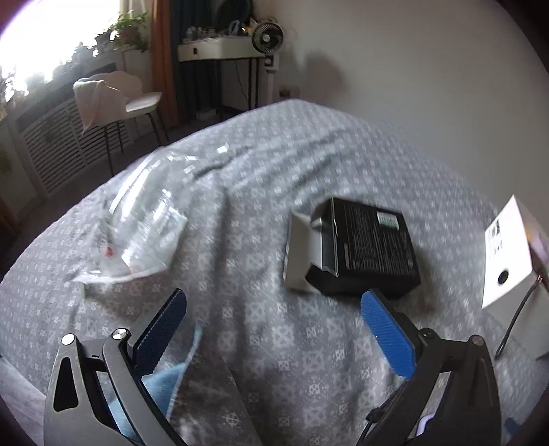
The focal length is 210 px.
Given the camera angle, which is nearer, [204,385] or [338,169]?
[204,385]

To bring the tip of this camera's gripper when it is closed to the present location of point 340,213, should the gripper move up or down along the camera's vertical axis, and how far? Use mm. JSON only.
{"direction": "up", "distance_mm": 49}

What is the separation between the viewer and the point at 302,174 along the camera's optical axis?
1.055ft

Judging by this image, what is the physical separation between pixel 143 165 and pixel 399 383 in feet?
1.727

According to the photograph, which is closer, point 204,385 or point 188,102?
point 204,385

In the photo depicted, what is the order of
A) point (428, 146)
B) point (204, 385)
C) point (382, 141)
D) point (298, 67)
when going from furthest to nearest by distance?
point (298, 67)
point (428, 146)
point (382, 141)
point (204, 385)

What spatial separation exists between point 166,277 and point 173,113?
1607 millimetres

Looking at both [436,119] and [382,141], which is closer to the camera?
[382,141]

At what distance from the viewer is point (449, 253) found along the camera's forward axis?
239mm

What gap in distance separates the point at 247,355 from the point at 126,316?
128 millimetres

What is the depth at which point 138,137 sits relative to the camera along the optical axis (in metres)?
1.368

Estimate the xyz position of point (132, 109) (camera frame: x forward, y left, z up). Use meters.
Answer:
(0.817, 0.740, 0.621)

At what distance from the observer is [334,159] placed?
359mm

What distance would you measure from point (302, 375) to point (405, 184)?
355mm

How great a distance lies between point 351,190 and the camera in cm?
30.9

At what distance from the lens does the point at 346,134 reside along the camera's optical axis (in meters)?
0.430

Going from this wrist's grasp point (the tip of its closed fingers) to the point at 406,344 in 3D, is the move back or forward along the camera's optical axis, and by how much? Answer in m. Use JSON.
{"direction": "back", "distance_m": 0.072}

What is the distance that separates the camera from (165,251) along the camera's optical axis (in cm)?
22.3

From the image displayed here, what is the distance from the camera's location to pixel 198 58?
1.008m

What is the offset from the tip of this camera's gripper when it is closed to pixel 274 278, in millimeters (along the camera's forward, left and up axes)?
(80, -3, -18)

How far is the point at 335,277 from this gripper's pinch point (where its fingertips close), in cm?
6.8

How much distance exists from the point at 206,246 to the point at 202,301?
64 millimetres

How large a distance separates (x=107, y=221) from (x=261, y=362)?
0.290 metres

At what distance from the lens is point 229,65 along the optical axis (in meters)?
1.317

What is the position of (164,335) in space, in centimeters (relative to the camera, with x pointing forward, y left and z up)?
(7.6, 4.8, -4.8)

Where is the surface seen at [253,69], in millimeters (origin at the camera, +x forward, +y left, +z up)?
(1128, 121, 1049)

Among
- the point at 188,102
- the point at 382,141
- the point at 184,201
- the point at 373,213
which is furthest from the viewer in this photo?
the point at 188,102
